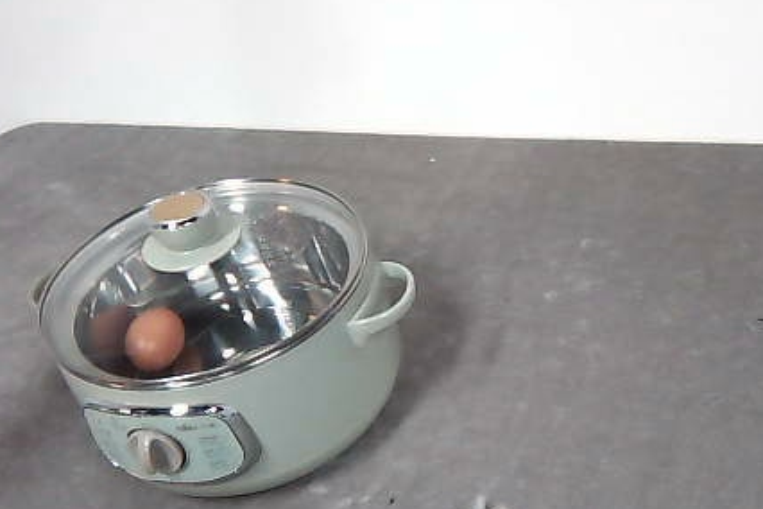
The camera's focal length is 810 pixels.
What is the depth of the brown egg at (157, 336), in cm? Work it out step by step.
True size ~ 4.9 cm
Edge pixels: (132, 362), (178, 316)
Apparent size = sqrt((178 - 132)**2 + (362 - 316)**2) = 65 px
Distance = focal length * true size / apparent size = 810 * 4.9 / 65 = 61.1 cm
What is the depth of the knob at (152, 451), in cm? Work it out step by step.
True size ~ 3.6 cm
Edge pixels: (131, 451), (183, 451)
Apparent size = 183 - 131 = 52 px
Distance = focal length * true size / apparent size = 810 * 3.6 / 52 = 56.1 cm
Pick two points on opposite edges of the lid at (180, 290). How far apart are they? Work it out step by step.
True size ~ 23.4 cm
Edge pixels: (48, 341), (359, 222)
Apparent size = sqrt((359 - 48)**2 + (341 - 222)**2) = 333 px
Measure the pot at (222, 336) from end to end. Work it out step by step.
True size ~ 22.8 cm
Edge pixels: (82, 408), (384, 262)
Apparent size = sqrt((384 - 82)**2 + (408 - 262)**2) = 335 px
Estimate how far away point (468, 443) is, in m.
0.623
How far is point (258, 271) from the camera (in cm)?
66.3
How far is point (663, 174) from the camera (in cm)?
84.3
